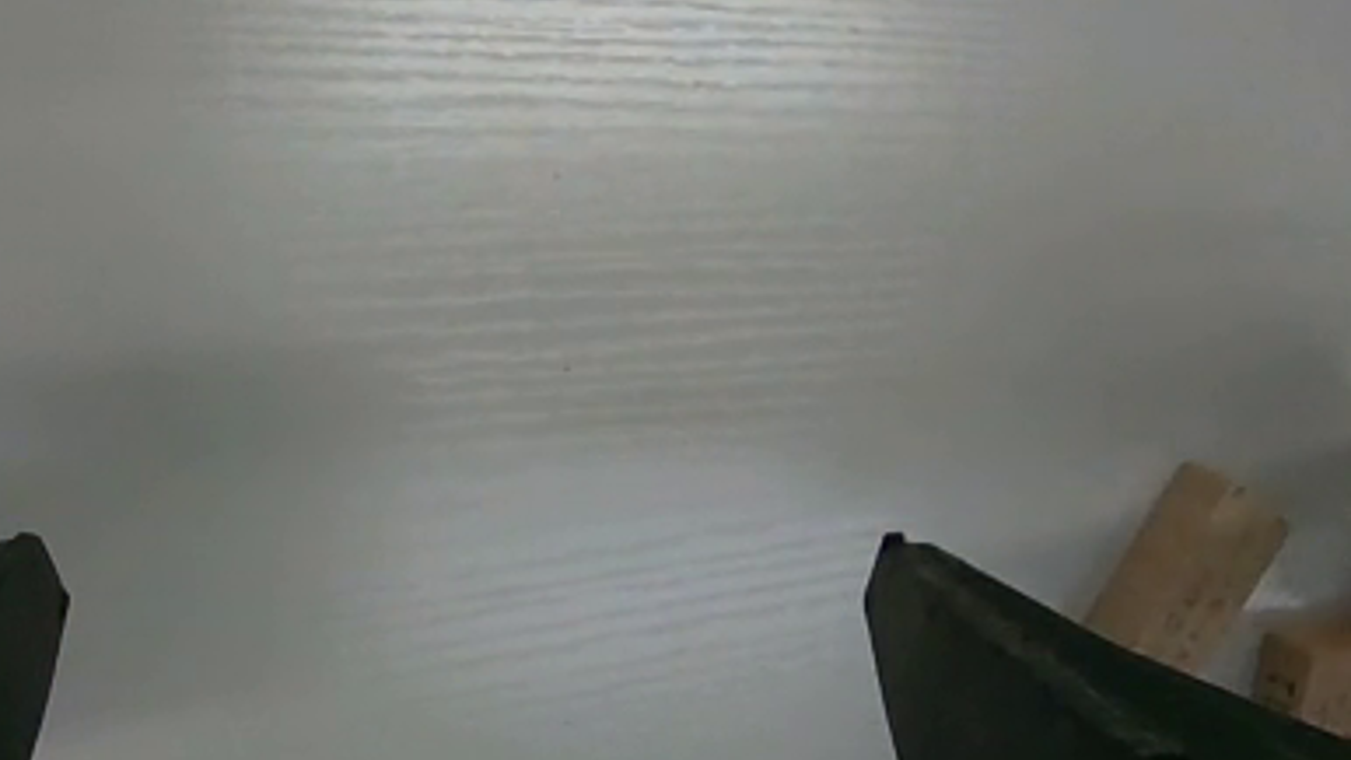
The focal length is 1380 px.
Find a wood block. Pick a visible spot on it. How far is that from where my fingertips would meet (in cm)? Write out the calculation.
Where the fingertips would meet: pixel (455, 576), depth ≈ 14.9 cm
Wood block: pixel (1184, 579), depth ≈ 30.1 cm
Ahead = object depth − fingertip depth = 30.1 − 14.9 = 15.2 cm
Right of the fingertips ≈ 15.4 cm
Down from the fingertips ≈ 2.0 cm
Distance = √(ahead² + right² + down²) = √(15.2² + 15.4² + 2.0²) = 21.7 cm
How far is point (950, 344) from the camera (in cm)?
28.0
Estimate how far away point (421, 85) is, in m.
0.231
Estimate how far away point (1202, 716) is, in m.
0.093
